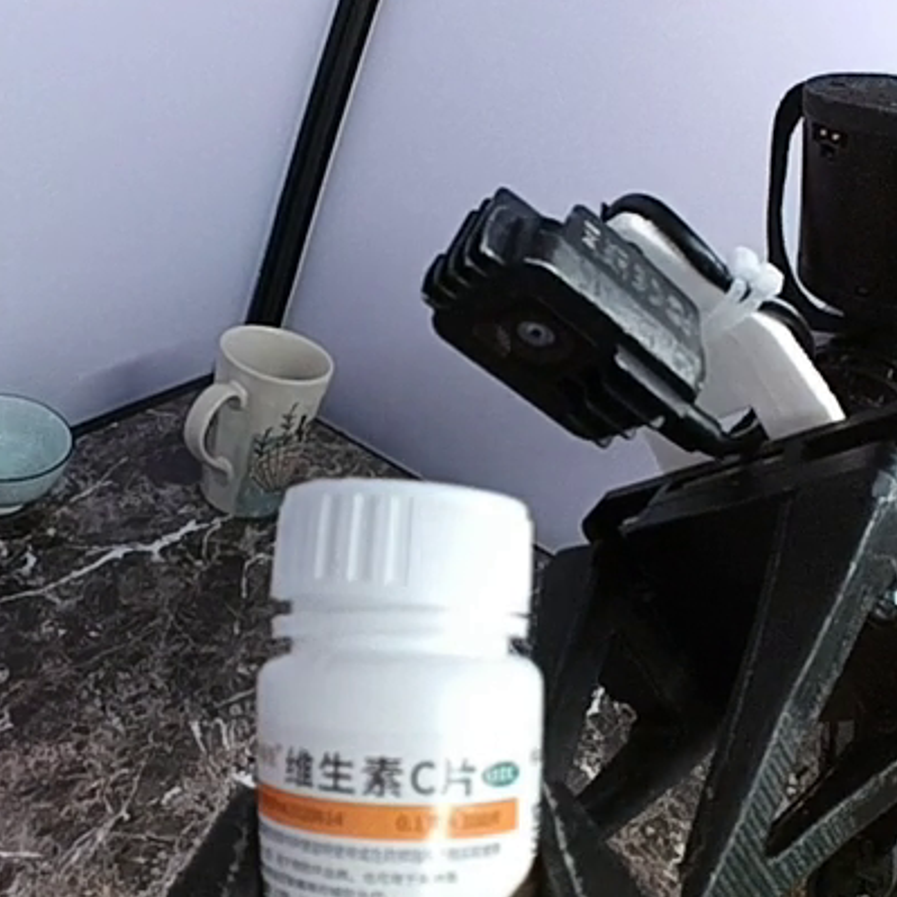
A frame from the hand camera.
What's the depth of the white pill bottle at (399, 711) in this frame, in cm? 7
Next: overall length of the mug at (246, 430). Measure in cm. 16
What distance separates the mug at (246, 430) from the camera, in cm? 58
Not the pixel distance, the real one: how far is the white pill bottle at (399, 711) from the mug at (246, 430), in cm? 53
